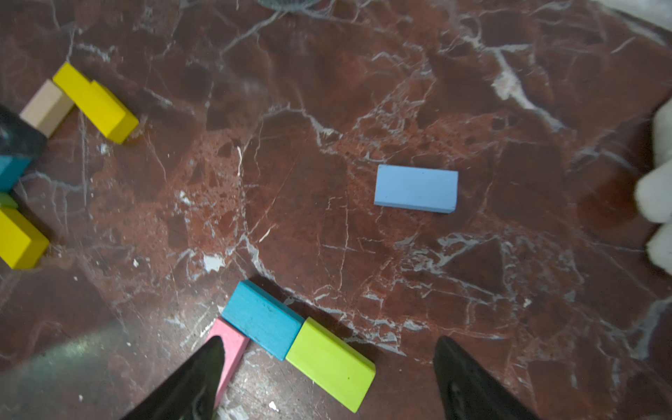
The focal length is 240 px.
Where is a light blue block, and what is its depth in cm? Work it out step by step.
Location: (417, 188)
Edge pixels: (376, 185), (457, 192)
Span in the image = sqrt((457 - 376)**2 + (192 - 185)**2) = 81 px
Real span ~ 6.1 cm
Depth = focal length * real span / span in the image = 240 * 6.1 / 81 = 18.1 cm
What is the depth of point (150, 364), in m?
0.204
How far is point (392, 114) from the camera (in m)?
0.213
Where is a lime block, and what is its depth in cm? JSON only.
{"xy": [329, 361], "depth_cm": 17.2}
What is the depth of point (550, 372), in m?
0.165
